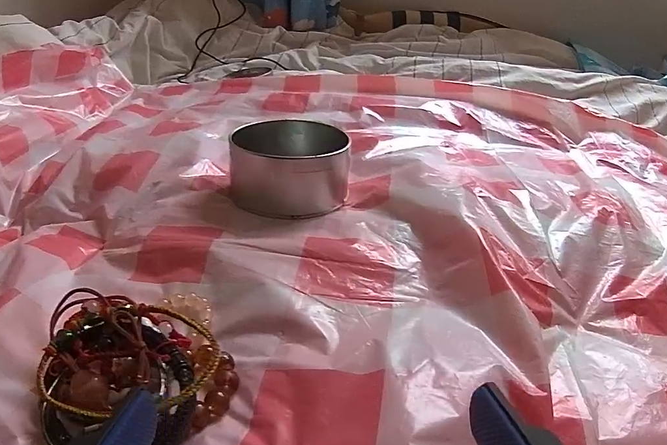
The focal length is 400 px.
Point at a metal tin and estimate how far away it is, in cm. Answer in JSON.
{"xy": [290, 168], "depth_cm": 27.3}
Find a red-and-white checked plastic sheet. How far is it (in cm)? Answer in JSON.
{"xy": [645, 298], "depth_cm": 20.6}
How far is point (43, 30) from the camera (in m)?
0.424
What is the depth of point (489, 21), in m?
0.862
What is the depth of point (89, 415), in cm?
13.5
